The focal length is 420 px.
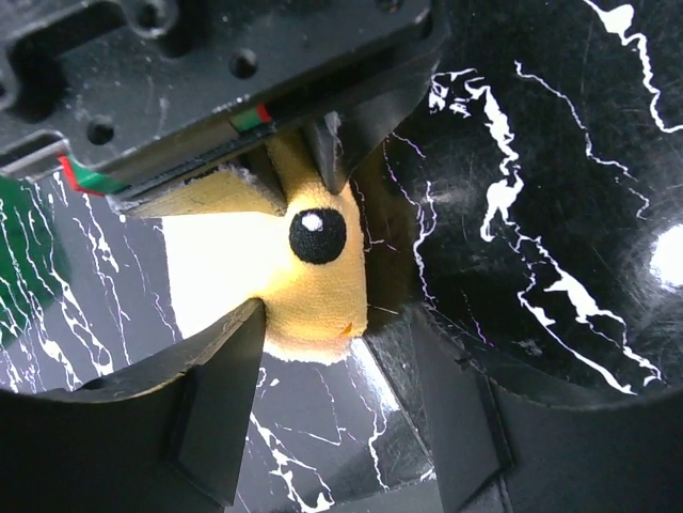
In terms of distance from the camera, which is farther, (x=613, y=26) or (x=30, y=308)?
(x=30, y=308)

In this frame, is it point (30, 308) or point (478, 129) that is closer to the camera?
point (478, 129)

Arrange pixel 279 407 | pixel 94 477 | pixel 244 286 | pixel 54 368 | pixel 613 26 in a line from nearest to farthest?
pixel 94 477
pixel 613 26
pixel 244 286
pixel 279 407
pixel 54 368

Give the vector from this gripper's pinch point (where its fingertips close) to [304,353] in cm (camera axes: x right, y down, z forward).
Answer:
(-1.2, 1.5, 0.6)

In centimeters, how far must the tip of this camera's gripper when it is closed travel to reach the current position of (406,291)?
3.0

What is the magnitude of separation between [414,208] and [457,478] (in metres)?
0.091

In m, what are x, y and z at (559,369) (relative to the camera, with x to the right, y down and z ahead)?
(0.071, 0.036, 0.135)

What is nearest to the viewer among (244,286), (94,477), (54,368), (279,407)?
(94,477)

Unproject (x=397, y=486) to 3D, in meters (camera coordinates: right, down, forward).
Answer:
(0.023, 0.096, 0.175)

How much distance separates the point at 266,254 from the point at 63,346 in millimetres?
268

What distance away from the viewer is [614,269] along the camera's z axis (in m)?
0.124

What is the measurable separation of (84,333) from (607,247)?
1.062ft

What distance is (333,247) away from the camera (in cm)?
13.5

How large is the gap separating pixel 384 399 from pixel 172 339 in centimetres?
13.8

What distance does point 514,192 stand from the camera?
0.135 meters

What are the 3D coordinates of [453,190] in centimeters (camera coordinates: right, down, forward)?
(3.9, -2.4, 14.6)

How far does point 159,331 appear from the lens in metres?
0.250

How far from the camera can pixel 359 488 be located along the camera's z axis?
186 millimetres

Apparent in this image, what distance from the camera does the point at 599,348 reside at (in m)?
0.129

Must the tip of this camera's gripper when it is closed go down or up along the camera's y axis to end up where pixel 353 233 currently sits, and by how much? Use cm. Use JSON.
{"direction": "up", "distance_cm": 2.8}

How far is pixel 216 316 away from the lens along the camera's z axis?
0.541 ft

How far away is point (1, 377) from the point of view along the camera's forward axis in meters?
0.395

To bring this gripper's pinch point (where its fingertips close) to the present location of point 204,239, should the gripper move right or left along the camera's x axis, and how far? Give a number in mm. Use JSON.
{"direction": "left", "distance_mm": 52}

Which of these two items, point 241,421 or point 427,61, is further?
point 241,421

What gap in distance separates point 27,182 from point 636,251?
1.266ft

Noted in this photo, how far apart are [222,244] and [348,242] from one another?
5.0 cm

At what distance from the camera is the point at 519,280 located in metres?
0.138
